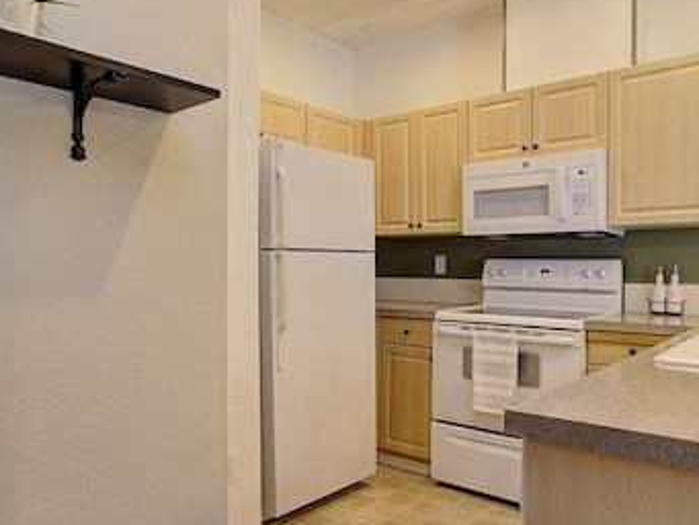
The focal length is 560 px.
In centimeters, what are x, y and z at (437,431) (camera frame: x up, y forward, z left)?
(-91, 299, -47)

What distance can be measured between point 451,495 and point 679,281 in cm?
157

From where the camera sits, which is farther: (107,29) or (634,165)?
(634,165)

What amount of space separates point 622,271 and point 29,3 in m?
2.88

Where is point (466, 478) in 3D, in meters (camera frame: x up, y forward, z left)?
(-1.11, 2.86, -0.60)

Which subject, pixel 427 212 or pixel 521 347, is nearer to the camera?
pixel 521 347

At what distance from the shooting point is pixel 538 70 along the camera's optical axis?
3.13 metres

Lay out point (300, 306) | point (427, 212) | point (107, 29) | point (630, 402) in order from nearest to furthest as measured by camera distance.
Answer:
point (630, 402) → point (107, 29) → point (300, 306) → point (427, 212)

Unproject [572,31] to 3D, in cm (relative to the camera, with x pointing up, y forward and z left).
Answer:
(121, 302, -117)

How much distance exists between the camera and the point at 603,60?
2919 millimetres

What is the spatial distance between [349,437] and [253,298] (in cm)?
96

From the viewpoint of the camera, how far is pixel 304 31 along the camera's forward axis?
382cm

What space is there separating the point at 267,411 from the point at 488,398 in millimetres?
1081

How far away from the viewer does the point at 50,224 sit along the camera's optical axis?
1.19m

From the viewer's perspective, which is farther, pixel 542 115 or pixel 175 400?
pixel 542 115

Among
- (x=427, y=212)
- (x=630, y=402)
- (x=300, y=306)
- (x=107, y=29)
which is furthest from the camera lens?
(x=427, y=212)

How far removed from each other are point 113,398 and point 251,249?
1.22m

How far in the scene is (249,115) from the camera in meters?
2.42

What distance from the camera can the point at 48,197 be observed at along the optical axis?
119cm

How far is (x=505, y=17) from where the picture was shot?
10.7 ft

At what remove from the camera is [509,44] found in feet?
10.6

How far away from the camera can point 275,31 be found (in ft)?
11.9

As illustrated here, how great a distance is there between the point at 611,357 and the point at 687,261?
30.3 inches
